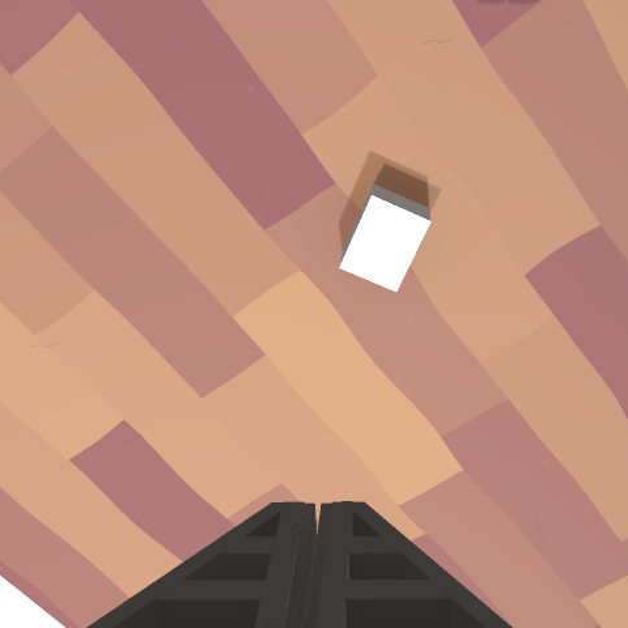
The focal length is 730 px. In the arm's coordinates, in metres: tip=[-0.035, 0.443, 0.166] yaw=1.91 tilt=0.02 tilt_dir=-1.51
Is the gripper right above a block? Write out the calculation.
Block: at (385, 237)
Spot straight below the gripper: (362, 240)
Error right in the picture ≈ 0.008 m
Error up in the picture ≈ 0.000 m
Picture right, in the arm's axes = (cos(yaw), sin(yaw)) = (cos(1.91), sin(1.91)) = (-0.333, 0.943)
Picture up, in the arm's axes = (-sin(yaw), cos(yaw)) = (-0.943, -0.333)
Move = error right × picture right + error up × picture up = 0.008 × (-0.333, 0.943) + 0.000 × (-0.943, -0.333) = (-0.003, 0.008) m
Target = tip + move = (-0.035, 0.443) + (-0.003, 0.008) = (-0.038, 0.451) m
Distance to move = √((-0.003)² + 0.008²) = 0.009 m
Lined up (within 0.02 m)? 0.009 < 0.02, so yes
